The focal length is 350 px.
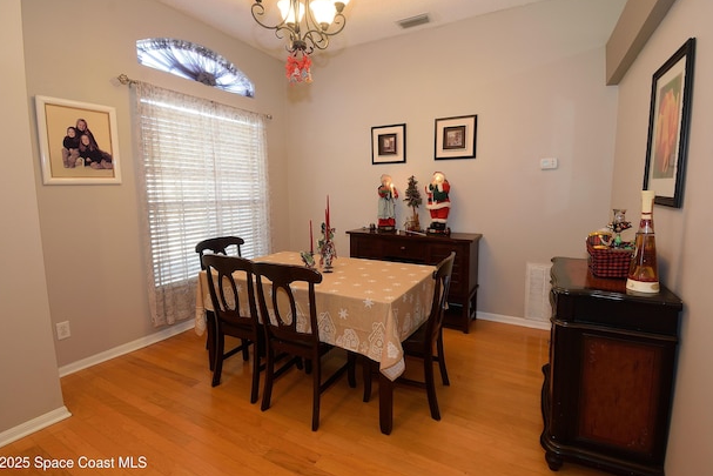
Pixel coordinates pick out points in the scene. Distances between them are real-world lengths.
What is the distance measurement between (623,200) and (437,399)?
193 cm

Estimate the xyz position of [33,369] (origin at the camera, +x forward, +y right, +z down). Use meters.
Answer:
(2.05, -1.83, 0.75)

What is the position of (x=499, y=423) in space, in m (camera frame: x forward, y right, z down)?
(2.03, 0.82, 1.07)

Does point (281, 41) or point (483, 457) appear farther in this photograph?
point (281, 41)

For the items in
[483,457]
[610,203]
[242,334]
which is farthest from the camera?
[610,203]

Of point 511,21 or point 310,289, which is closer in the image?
point 310,289

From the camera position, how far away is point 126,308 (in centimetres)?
300

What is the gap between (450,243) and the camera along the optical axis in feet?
10.5

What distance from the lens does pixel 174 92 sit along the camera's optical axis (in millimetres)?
3144

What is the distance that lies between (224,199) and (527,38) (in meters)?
3.28

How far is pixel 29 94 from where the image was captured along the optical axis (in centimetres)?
236

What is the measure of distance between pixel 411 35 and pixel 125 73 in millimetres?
2642

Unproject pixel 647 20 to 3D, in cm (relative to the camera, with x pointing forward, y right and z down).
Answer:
(180, 152, -113)

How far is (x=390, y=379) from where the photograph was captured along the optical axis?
1.84 meters

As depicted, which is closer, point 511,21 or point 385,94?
point 511,21

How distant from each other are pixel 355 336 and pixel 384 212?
2.03 m

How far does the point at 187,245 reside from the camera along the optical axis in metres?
3.36

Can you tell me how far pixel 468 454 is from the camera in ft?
5.93

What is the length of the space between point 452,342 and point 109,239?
295cm

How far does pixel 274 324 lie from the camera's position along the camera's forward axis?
84.2 inches

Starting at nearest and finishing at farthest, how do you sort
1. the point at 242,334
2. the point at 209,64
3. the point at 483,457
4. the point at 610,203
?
the point at 483,457 → the point at 242,334 → the point at 610,203 → the point at 209,64

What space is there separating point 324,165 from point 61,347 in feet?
9.77

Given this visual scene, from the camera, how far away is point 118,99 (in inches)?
110
